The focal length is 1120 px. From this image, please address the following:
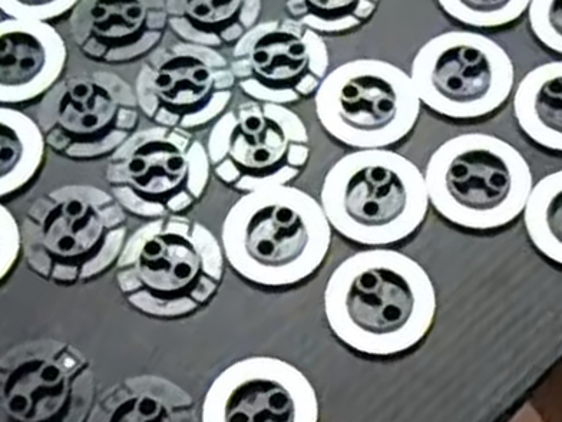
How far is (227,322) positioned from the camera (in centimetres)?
29.4

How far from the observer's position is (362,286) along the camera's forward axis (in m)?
0.296

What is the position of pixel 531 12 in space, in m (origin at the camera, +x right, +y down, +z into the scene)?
(0.075, -0.059, 0.332)

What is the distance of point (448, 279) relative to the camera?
0.980 feet

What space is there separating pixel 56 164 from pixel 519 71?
13.5 centimetres

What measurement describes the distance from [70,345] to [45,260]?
0.026 m

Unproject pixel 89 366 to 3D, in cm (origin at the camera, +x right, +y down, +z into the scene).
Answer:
(-4.9, 4.0, 29.0)

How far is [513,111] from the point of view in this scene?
318mm

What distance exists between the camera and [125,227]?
306 millimetres

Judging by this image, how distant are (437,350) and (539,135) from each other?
7.0 centimetres

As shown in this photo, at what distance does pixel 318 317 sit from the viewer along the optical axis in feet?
0.963

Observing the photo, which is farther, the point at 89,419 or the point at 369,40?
the point at 369,40

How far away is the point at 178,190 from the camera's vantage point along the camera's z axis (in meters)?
0.311

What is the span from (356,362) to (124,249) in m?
0.070

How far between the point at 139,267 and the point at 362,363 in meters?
0.065

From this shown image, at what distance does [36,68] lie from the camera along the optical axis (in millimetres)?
328

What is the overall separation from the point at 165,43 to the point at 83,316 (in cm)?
8.7

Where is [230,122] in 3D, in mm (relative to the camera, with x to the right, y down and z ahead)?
(-15, -25, 320)

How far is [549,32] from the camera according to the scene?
12.91 inches

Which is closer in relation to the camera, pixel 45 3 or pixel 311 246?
pixel 311 246
